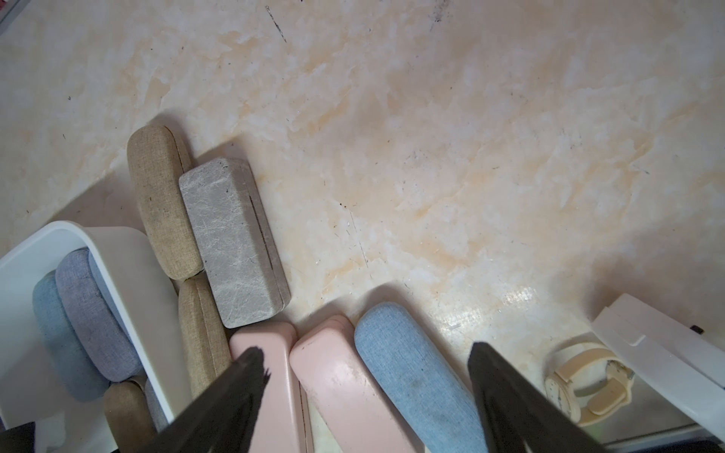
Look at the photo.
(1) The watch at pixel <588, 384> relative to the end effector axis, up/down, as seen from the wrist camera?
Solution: Down by 13.8 centimetres
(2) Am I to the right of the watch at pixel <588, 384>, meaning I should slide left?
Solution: No
